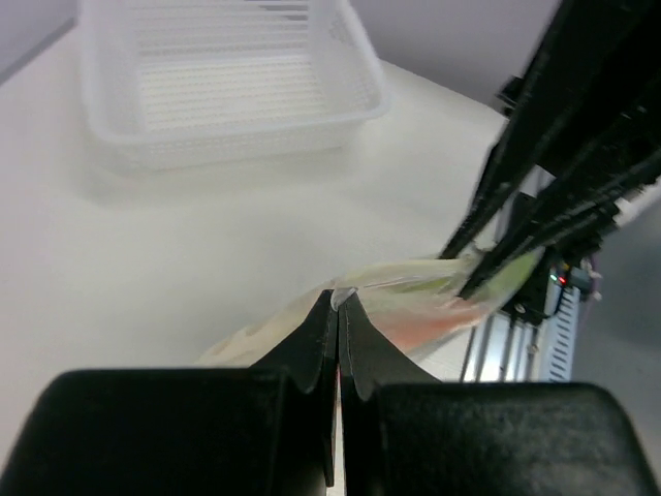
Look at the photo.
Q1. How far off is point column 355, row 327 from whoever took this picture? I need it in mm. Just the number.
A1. 109

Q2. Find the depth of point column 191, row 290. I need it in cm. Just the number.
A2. 46.2

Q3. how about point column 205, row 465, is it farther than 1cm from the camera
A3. Yep

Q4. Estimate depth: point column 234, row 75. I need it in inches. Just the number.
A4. 24.1

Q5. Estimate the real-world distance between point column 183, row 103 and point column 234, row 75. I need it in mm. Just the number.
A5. 94

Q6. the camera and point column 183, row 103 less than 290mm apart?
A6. Nope

